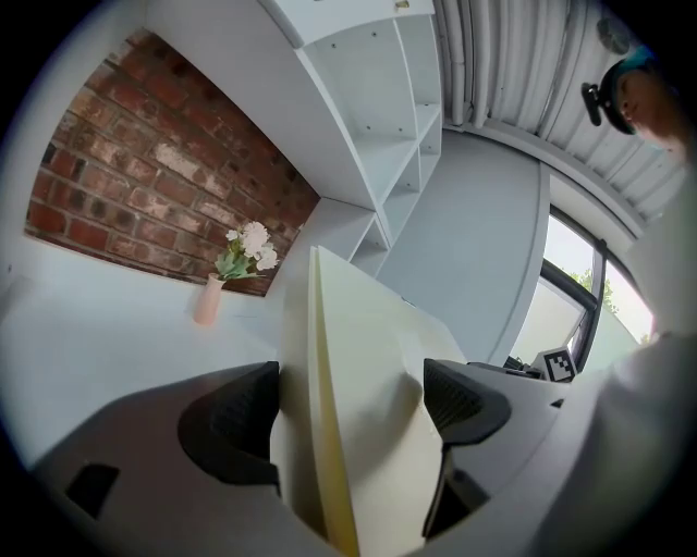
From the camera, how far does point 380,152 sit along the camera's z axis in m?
0.483

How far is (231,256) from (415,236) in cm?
97.1

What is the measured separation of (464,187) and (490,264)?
1.900ft

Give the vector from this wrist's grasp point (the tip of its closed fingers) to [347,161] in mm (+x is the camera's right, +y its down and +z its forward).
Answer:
(-14, -303, 194)

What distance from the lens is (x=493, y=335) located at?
0.706 m

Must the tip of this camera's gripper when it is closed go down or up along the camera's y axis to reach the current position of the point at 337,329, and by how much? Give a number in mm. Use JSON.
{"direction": "up", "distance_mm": 25}

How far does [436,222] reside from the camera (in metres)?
0.954

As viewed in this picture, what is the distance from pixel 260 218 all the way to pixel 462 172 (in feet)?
4.455

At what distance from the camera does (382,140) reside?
49.3 cm

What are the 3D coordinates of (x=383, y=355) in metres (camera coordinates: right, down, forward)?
(0.021, 0.048, 0.097)

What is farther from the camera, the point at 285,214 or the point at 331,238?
the point at 285,214

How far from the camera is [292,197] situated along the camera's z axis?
55.6cm

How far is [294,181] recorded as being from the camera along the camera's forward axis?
0.527 metres

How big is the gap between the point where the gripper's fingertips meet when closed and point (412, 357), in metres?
0.038

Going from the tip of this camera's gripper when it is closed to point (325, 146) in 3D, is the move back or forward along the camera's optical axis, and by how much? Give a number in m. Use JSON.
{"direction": "forward", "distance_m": 0.175}

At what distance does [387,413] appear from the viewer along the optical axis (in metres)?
0.067

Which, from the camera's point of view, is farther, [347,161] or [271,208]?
[271,208]

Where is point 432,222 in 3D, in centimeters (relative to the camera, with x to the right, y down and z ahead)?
(52.7, -36.4, 96.1)

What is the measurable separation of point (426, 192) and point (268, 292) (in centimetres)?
116.0

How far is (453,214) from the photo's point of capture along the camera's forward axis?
92.3cm

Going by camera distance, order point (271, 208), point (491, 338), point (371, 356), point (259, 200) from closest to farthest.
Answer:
1. point (371, 356)
2. point (259, 200)
3. point (271, 208)
4. point (491, 338)

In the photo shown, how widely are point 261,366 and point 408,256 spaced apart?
1000 millimetres

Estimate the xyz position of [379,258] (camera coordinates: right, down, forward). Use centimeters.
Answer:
(12.6, -9.0, 70.9)

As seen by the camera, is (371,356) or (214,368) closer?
(371,356)

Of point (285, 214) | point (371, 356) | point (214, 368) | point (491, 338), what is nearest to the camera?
point (371, 356)

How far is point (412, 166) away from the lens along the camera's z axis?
582 millimetres

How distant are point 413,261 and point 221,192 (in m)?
0.959
